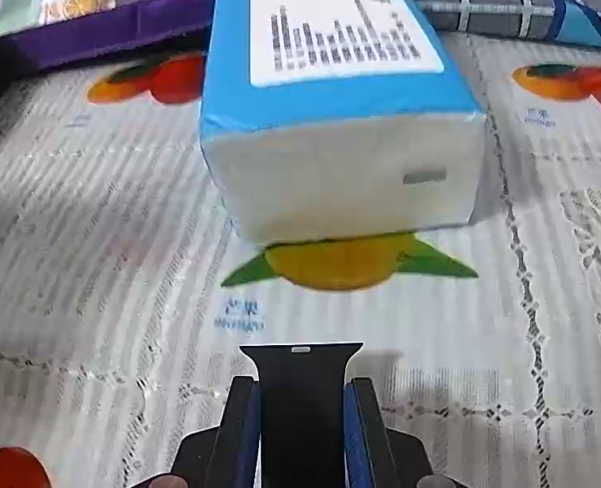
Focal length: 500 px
The z-distance from the camera to the spot at <415, 36> is 16.8 cm.
The spot at <506, 308> lies at roughly 15.8 cm from the camera.
Looking at the spot at <257, 140> and the spot at <430, 261>, what sits nearer the lens is the spot at <257, 140>.
The distance from the camera to the spot at <272, 186> is 16.2 cm.
